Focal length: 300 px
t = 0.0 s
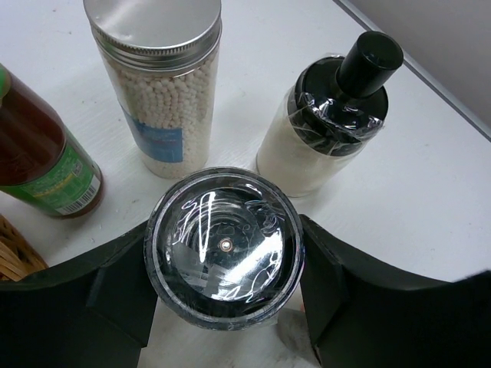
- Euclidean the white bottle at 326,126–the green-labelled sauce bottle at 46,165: 15.3 centimetres.
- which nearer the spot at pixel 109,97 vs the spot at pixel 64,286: The spot at pixel 64,286.
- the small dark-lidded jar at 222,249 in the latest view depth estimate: 11.2 centimetres.
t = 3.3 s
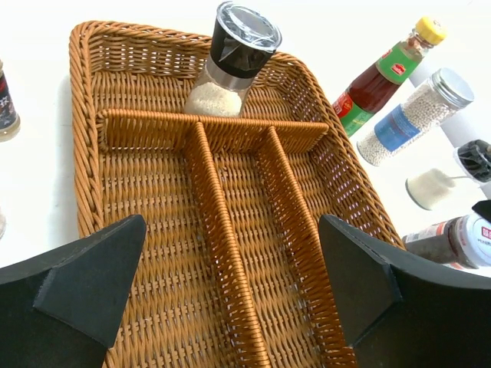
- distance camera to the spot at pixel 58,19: 36.0 centimetres.
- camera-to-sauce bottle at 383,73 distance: 34.4 centimetres.
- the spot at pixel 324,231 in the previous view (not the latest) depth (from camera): 11.5 centimetres.
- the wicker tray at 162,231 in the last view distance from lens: 27.4 centimetres.
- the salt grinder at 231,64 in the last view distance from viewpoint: 26.3 centimetres.
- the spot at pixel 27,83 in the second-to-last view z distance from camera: 26.4 centimetres.
